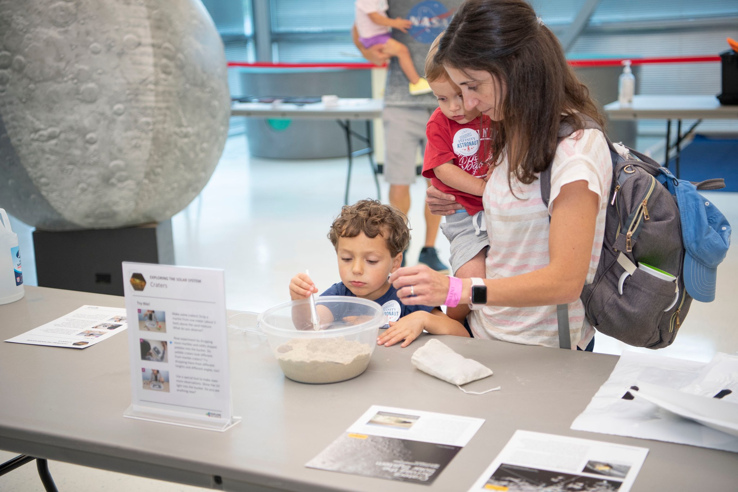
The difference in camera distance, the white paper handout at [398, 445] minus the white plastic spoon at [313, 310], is -0.36 m.
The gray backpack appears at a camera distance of 2.09 m.
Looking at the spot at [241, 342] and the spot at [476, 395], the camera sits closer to the spot at [476, 395].
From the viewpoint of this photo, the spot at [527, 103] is 2.02 m away.
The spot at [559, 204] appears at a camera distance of 1.99 m.
